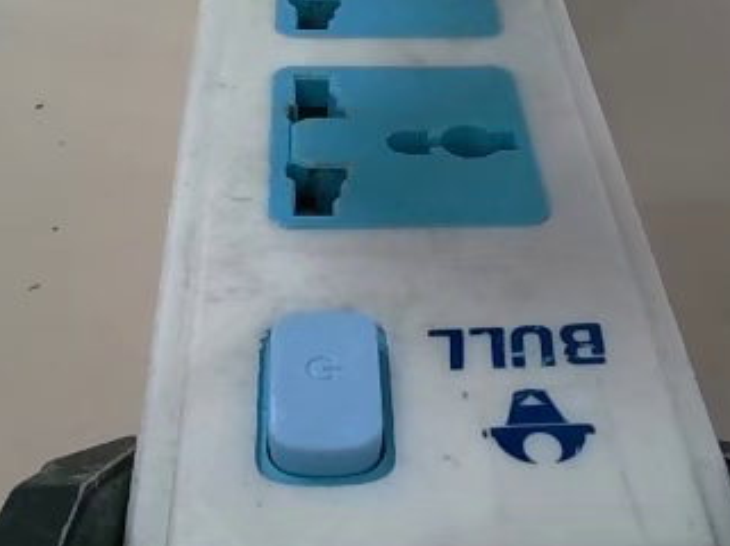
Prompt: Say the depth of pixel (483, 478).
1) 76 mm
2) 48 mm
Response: 1

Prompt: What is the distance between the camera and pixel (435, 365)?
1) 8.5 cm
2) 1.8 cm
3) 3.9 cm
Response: 1

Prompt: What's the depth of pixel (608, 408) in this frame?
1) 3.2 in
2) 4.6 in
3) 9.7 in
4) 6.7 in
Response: 1

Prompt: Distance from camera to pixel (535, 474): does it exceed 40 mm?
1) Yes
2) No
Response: 1

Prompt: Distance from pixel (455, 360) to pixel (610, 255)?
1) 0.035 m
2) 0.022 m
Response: 2

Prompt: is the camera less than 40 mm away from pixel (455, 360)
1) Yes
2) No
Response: 2

